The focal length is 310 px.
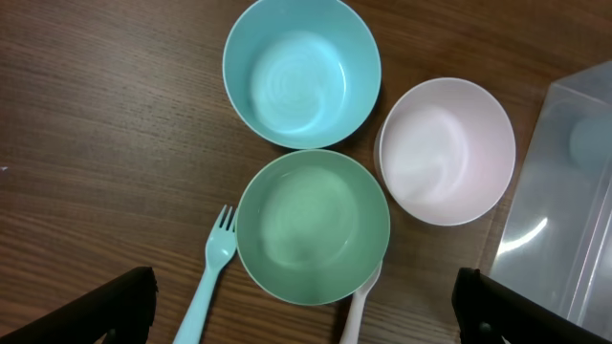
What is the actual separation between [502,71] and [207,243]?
325 millimetres

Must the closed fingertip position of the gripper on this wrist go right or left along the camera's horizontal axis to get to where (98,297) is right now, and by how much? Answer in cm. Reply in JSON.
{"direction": "left", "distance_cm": 4.7}

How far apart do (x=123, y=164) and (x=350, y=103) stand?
0.199m

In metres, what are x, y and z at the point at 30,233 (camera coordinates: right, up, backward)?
(-0.226, -0.050, -0.251)

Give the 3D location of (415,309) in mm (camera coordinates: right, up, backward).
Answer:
(105, -131, -296)

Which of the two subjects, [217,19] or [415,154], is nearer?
[217,19]

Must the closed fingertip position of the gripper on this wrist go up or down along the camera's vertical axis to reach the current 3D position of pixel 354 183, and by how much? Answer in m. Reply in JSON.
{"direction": "up", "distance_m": 0.024}

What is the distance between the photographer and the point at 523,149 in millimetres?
309

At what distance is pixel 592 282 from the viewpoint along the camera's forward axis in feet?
1.058

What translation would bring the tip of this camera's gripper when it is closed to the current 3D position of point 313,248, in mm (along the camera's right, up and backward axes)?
(7, -35, -185)

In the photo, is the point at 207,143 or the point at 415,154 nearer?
the point at 207,143

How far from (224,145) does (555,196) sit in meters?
0.333

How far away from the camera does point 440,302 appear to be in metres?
0.300

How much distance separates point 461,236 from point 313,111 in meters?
0.188

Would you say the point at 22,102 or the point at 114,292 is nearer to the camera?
the point at 114,292

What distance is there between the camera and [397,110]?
0.862 ft

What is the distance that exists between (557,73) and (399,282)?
0.266m

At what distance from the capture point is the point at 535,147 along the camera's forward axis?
0.310 m

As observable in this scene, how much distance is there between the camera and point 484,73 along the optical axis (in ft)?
0.989

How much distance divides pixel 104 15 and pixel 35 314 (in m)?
0.254

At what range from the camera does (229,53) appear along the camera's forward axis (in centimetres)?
23.2

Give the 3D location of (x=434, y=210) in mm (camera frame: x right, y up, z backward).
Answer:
(114, -34, -277)

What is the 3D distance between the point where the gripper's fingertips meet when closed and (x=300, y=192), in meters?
0.184

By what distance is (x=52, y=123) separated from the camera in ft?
0.825

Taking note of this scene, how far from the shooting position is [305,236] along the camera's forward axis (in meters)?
0.280

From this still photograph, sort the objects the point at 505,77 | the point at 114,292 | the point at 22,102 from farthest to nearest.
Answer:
the point at 505,77 > the point at 22,102 > the point at 114,292

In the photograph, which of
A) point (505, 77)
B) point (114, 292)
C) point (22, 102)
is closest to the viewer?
point (114, 292)
